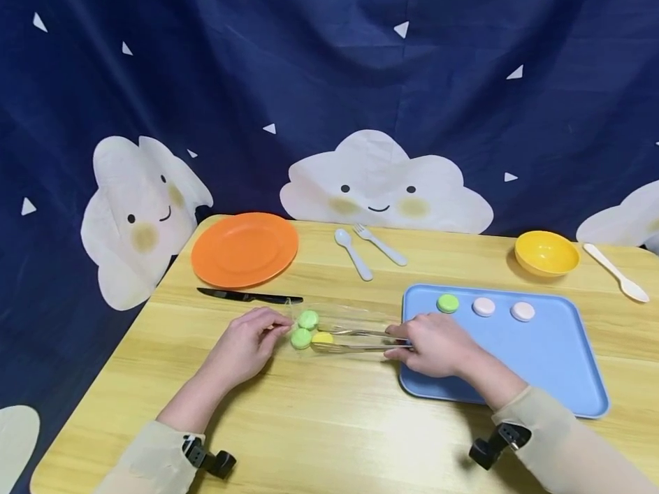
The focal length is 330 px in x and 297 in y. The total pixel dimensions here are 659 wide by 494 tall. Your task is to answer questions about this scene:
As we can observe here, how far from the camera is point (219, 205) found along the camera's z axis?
812 mm

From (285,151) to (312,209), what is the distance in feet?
0.553

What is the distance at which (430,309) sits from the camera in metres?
0.582

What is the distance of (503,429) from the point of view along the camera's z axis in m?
0.358

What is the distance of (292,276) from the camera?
675mm

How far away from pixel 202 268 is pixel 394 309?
39.3cm

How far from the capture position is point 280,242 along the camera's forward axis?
70.8cm

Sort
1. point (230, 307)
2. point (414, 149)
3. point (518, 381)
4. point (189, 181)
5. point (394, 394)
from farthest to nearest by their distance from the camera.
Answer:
point (189, 181) → point (230, 307) → point (414, 149) → point (394, 394) → point (518, 381)

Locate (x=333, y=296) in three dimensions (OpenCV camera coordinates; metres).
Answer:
(0.008, 0.104, 0.627)

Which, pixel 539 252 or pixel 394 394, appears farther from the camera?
pixel 539 252

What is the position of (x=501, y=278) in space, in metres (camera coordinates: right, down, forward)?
(0.333, 0.067, 0.610)

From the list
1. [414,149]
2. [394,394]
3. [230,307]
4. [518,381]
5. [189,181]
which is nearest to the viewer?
[518,381]

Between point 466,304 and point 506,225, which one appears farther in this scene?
point 506,225

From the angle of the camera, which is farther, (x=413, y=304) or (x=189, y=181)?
(x=189, y=181)

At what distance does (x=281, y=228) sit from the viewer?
0.734 m

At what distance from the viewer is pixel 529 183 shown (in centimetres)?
57.7

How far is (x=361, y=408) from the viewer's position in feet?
1.602

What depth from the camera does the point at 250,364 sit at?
1.546ft

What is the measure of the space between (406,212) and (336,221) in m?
0.161

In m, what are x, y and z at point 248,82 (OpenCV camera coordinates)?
(-0.125, -0.286, 0.523)

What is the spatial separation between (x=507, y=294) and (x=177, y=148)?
0.728 metres

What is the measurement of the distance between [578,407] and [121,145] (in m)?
0.860

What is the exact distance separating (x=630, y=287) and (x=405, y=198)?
1.492 ft
